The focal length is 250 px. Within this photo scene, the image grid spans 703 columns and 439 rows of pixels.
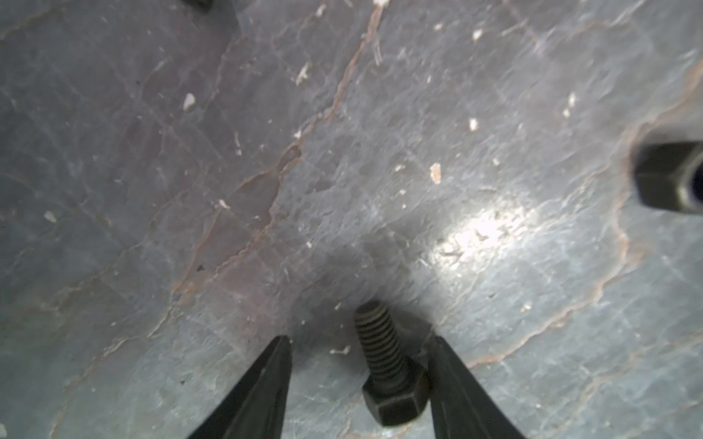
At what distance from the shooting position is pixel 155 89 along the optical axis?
8.4 centimetres

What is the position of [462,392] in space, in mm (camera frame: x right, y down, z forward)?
(28, 45, 65)

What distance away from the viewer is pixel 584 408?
0.100m

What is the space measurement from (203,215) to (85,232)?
4.8cm

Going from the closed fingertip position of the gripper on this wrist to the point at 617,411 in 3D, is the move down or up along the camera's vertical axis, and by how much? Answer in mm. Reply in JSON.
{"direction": "down", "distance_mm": 25}

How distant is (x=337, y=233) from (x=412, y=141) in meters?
0.040

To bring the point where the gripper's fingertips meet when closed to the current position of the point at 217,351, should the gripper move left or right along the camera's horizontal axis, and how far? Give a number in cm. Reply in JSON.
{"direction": "left", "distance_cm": 5.7}

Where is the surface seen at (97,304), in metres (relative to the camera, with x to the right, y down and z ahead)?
(-0.106, 0.036, 0.100)

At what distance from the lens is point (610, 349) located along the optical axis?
0.313 ft

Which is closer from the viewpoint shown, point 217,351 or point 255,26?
point 255,26

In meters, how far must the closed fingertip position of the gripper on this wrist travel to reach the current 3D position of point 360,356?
0.007

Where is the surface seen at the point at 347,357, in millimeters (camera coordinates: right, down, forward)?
(-4, 55, 100)

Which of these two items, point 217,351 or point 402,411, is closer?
point 402,411

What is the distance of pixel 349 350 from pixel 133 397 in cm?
9.9

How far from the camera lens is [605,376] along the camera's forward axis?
0.320ft

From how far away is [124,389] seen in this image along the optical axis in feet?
0.351

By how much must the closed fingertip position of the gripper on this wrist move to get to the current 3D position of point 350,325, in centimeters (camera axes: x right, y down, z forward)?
(-0.1, -0.9, 0.3)

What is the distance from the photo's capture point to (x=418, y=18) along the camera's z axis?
78 mm

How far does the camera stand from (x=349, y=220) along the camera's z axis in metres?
0.090

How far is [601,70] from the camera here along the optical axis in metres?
0.078

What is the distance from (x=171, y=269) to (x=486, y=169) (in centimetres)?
12.3

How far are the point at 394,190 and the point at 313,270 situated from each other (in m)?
0.041

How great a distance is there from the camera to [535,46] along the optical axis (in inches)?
3.07

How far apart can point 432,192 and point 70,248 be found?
0.141m
